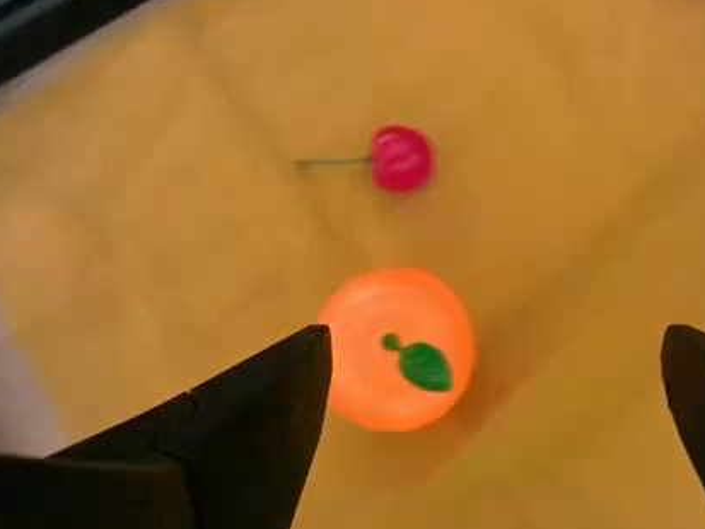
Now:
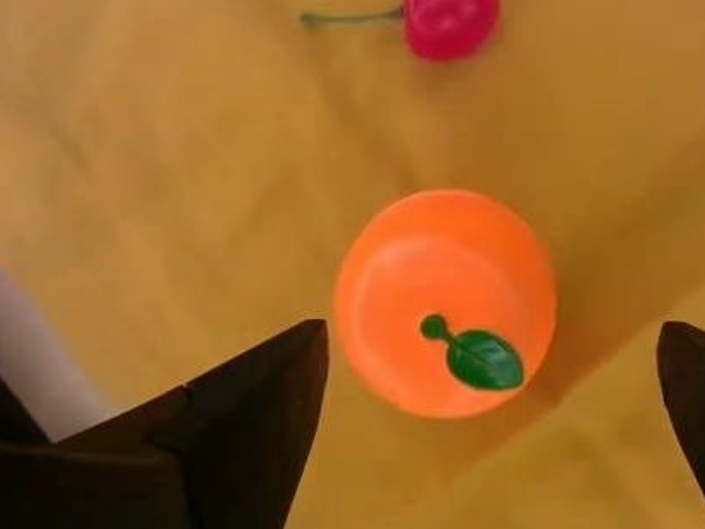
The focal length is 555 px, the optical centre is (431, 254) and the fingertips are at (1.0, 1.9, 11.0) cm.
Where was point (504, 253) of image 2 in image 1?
[441, 297]
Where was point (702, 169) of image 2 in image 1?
[573, 268]
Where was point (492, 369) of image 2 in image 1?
[432, 373]
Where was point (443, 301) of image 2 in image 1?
[397, 324]
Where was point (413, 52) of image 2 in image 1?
[376, 183]
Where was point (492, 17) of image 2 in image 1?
[432, 165]
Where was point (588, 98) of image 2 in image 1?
[496, 221]
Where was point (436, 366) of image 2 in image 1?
[391, 370]
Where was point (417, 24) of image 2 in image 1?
[379, 165]
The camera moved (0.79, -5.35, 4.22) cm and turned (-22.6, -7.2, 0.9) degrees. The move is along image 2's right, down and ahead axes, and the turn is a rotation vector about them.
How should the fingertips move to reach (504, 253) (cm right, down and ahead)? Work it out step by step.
Match in image 1: (441, 297)
Lens distortion: small
Corrected for the turn = (441, 297) rotated by (22.6, 7.2, -0.9) degrees = (513, 70)
Shift in y = 70 - 253 = -183 px
Pixels from centre = 70 - 254 = -184 px
Depth = (focal length × move down - pixels from centre × move ahead) / shift = (555 × (-5.35) - (-184) × 4.22) / (-183) = (-2969.25 - (-776.48)) / (-183) = -2192.77 / (-183) = 12.0 cm
Right of the camera = (x - centre x) × depth / focal length = (504 - 431) × 12.0 / 555 = 1.6 cm
Down from the camera = (y - centre y) × depth / focal length = (253 - 254) × 12.0 / 555 = 0.0 cm
From the fingertips = (right, down, depth) - fingertips = (1.6, 0.0, 12.0) - (1.0, 1.9, 11.0) = (0.6, -1.9, 1.0) cm
Is that point where the fingertips would close? no
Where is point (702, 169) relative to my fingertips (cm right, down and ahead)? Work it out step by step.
Match in image 1: (573, 268)
Lens distortion: small
Corrected for the turn = (573, 268) rotated by (22.6, 7.2, -0.9) degrees = (663, 31)
Shift in y = 31 - 169 = -138 px
Pixels from centre = 31 - 254 = -223 px
Depth = (focal length × move down - pixels from centre × move ahead) / shift = (555 × (-5.35) - (-223) × 4.22) / (-138) = (-2969.25 - (-941.06)) / (-138) = -2028.19 / (-138) = 14.7 cm
Right of the camera = (x - centre x) × depth / focal length = (702 - 431) × 14.7 / 555 = 7.2 cm
Down from the camera = (y - centre y) × depth / focal length = (169 - 254) × 14.7 / 555 = -2.3 cm
From the fingertips = (right, down, depth) - fingertips = (7.2, -2.3, 14.7) - (1.0, 1.9, 11.0) = (6.2, -4.2, 3.7) cm
Is that point where the fingertips would close? no
